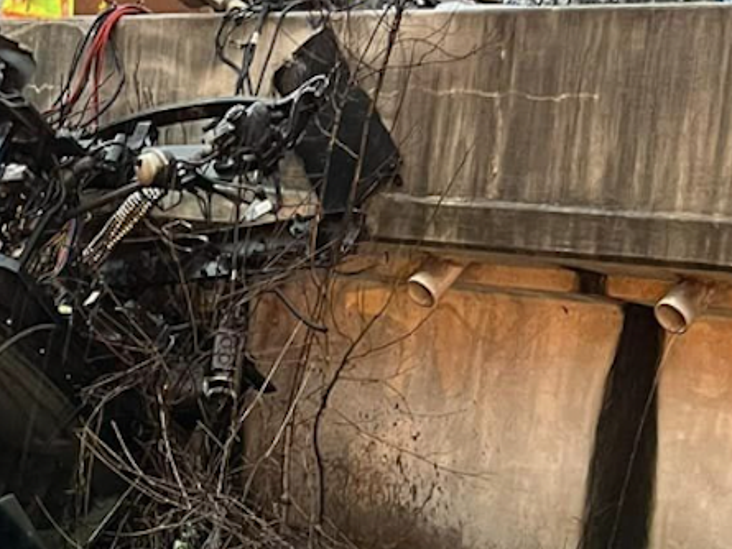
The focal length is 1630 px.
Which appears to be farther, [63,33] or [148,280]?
[63,33]

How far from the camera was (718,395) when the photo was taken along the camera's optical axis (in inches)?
222

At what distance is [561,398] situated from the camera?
5943mm

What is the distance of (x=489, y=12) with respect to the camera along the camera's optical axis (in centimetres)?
578

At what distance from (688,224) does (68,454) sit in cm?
219

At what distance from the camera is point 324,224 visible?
584 centimetres

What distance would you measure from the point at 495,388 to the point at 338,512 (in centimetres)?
79

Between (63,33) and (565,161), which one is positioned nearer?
(565,161)

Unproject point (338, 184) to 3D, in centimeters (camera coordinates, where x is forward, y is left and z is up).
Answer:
(583, 10, 32)

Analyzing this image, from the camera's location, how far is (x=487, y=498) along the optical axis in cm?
611

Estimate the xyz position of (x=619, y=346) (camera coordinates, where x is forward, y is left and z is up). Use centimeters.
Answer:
(581, -86, -25)

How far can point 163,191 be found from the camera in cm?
554

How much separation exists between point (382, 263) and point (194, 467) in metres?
1.07

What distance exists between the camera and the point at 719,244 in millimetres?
5199

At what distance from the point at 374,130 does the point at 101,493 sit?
1616 millimetres

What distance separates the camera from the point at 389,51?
232 inches

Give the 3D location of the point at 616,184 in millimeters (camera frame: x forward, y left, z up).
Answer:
(5443, -793, 285)

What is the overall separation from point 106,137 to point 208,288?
0.65 m

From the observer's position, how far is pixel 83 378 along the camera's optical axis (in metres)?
5.64

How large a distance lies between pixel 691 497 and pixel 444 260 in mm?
1197

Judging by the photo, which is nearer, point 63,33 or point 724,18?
point 724,18
